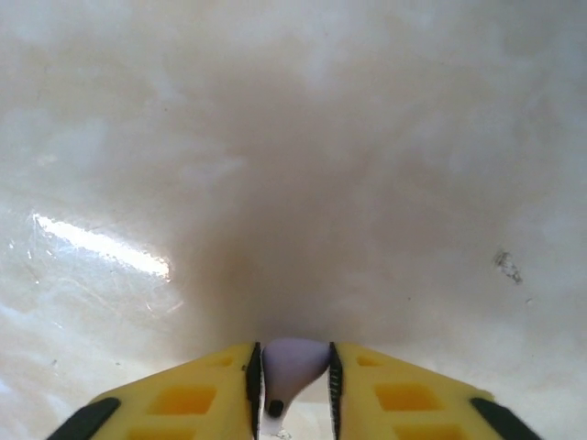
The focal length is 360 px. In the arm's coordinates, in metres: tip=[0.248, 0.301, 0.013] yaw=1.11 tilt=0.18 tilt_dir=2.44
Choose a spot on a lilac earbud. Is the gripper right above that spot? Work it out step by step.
Lilac earbud: pixel (290, 365)
Where the gripper would land: (296, 360)
Offset right in the image ≈ -0.001 m
Offset up in the image ≈ 0.000 m
Image right, in the arm's axes = (cos(yaw), sin(yaw)) = (cos(1.11), sin(1.11)) = (0.445, 0.896)
Image up, in the arm's axes = (-sin(yaw), cos(yaw)) = (-0.896, 0.445)
Move = offset right × image right + offset up × image up = -0.001 × (0.445, 0.896) + 0.000 × (-0.896, 0.445) = (0.000, -0.001) m
Goal = tip + move = (0.248, 0.301) + (0.000, -0.001) = (0.248, 0.300) m
Length of the move = √(0.000² + (-0.001)²) = 0.001 m
Lined up (within 0.02 m)? 0.001 < 0.02, so yes
